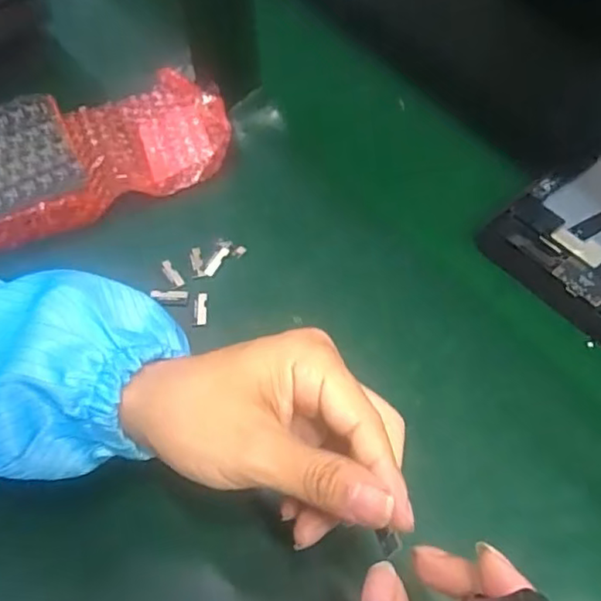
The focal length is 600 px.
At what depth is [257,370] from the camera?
229mm

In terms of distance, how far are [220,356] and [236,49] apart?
1.877 feet

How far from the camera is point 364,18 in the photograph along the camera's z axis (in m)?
0.75

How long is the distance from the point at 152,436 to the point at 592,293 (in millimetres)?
296

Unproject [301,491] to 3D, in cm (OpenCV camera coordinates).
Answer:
(0.1, 6.9, 21.0)

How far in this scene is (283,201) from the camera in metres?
0.46

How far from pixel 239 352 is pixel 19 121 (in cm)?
34.0

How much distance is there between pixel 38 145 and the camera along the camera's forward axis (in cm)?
46.4

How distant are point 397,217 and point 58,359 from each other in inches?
11.22

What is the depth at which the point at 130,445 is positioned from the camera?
0.25 metres

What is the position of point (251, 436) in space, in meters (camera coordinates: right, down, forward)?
(-0.017, 0.050, 0.214)

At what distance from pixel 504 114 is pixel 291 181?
0.41m

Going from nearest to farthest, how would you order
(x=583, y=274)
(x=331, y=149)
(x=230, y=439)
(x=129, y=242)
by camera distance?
1. (x=230, y=439)
2. (x=583, y=274)
3. (x=129, y=242)
4. (x=331, y=149)

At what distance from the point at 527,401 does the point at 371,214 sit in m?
0.18

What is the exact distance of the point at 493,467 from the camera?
13.19 inches

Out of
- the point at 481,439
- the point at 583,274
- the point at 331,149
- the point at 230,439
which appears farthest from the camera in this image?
the point at 331,149

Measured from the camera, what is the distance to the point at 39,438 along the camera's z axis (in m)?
0.24

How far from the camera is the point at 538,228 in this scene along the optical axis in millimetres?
416

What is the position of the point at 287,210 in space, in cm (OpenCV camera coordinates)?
(-0.8, -6.4, 45.5)

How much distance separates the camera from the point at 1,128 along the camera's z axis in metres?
0.47

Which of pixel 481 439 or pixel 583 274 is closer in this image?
pixel 481 439

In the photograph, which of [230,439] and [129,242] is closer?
[230,439]
